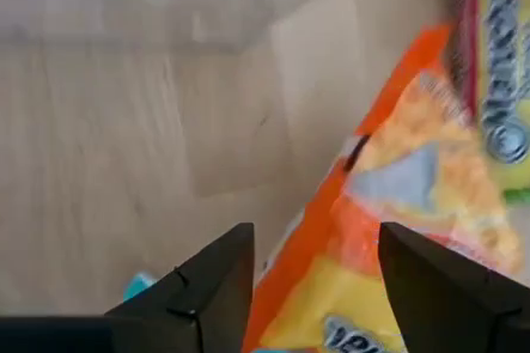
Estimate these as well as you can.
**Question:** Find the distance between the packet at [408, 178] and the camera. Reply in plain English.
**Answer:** The packet at [408, 178] sits about 13.2 cm away.

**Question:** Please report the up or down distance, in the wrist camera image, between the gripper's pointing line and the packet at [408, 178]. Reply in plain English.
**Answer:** About 0.7 cm up.

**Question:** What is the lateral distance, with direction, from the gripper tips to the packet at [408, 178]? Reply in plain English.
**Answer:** 3.4 cm right.

